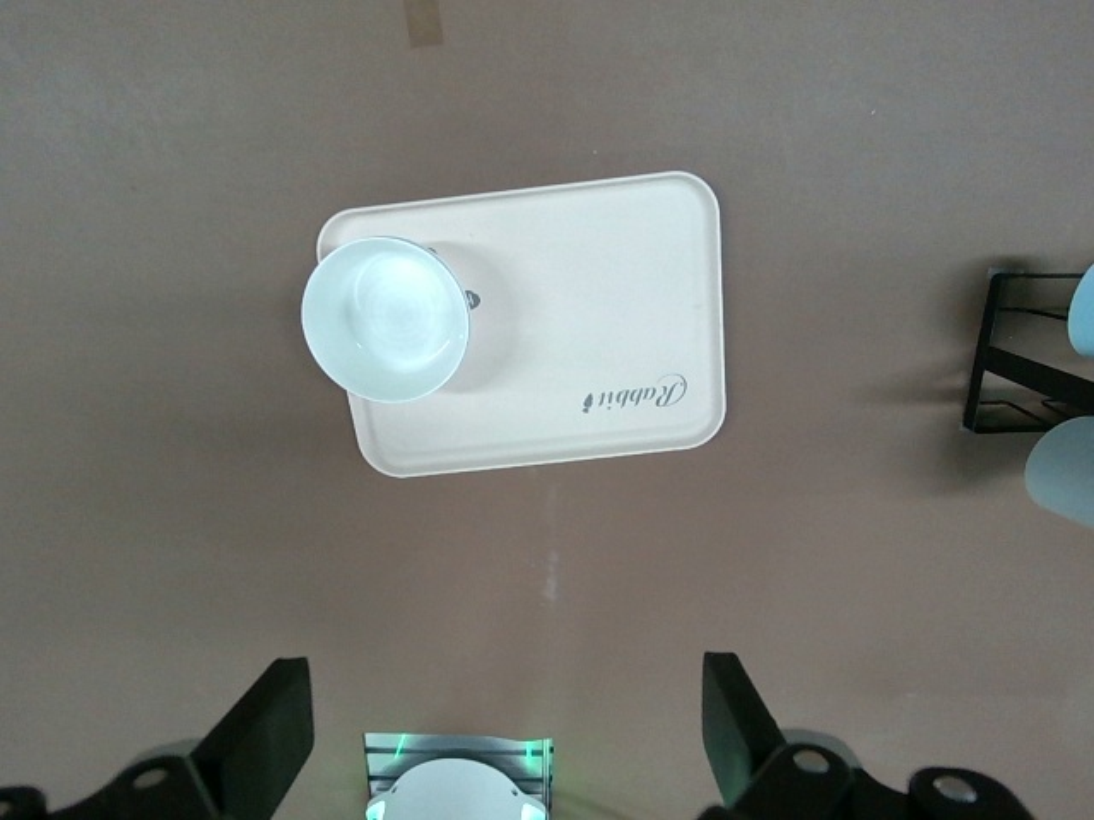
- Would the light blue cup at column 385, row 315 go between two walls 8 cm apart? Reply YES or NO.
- NO.
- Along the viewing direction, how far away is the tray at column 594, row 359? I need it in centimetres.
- The distance between the lens and the tray at column 594, row 359 is 54.0 cm.
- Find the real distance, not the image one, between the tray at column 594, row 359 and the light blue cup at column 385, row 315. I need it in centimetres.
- Between the tray at column 594, row 359 and the light blue cup at column 385, row 315, the distance is 16.9 cm.
